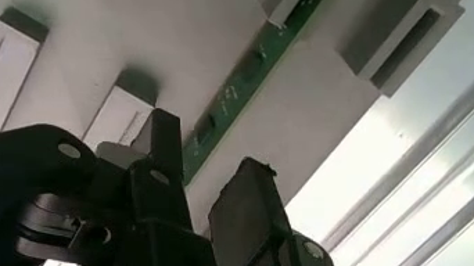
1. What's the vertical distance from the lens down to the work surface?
The camera is at 19.9cm.
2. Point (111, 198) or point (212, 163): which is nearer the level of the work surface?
Point (212, 163) is lower.
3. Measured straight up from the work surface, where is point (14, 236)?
Its height is 11.8cm.
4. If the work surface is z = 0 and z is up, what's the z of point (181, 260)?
Its height is 13.0cm.
